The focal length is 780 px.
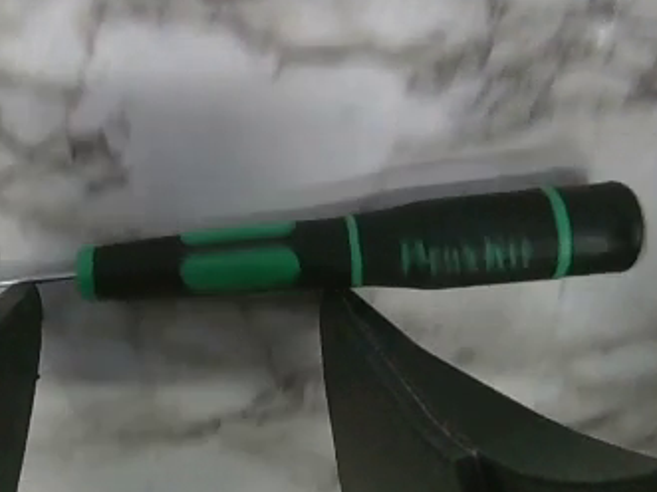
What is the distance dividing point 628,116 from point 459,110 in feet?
0.102

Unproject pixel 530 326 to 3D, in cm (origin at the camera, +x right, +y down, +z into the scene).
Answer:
(4.0, 1.6, 16.3)

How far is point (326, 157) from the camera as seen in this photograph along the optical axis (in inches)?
5.66

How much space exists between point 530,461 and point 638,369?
0.107 meters

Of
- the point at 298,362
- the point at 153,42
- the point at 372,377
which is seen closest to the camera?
the point at 372,377

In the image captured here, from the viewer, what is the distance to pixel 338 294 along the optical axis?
140 mm

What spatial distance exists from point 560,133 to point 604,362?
0.050 meters

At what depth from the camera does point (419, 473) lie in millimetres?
82

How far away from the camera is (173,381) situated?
6.18 inches

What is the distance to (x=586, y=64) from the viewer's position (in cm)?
14.5

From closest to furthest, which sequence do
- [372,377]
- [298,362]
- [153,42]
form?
[372,377] → [153,42] → [298,362]

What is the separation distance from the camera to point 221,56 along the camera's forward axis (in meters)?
0.134

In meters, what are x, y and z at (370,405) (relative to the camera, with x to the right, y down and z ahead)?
(0.005, 0.021, 0.105)

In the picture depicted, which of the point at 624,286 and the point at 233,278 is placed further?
the point at 624,286

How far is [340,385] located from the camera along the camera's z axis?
5.01 inches

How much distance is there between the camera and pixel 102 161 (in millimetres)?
138

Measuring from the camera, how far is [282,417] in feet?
0.538

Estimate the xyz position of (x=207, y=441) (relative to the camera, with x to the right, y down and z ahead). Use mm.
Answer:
(-26, 41, 163)

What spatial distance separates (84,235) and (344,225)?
49 mm

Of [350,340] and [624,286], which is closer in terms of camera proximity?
[350,340]

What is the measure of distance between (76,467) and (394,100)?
100mm
